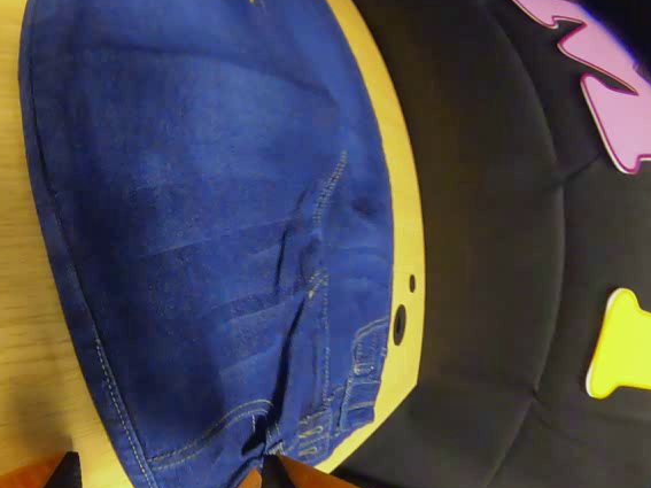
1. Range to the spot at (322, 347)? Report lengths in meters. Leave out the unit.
0.244
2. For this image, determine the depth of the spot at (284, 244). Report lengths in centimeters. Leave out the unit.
20.8
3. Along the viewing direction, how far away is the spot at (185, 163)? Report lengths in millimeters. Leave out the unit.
149
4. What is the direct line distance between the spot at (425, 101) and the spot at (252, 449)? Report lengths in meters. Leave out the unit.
0.627
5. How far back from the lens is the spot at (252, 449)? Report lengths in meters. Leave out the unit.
0.168
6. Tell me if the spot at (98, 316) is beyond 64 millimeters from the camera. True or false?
true
